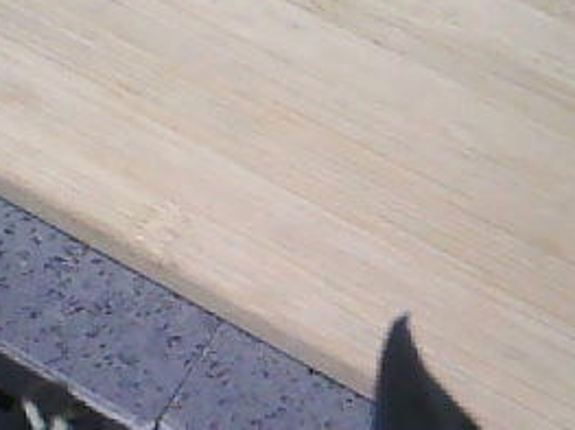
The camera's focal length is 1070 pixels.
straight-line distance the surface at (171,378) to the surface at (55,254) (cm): 5.4
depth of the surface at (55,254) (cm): 33.2
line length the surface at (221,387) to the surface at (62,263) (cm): 6.3
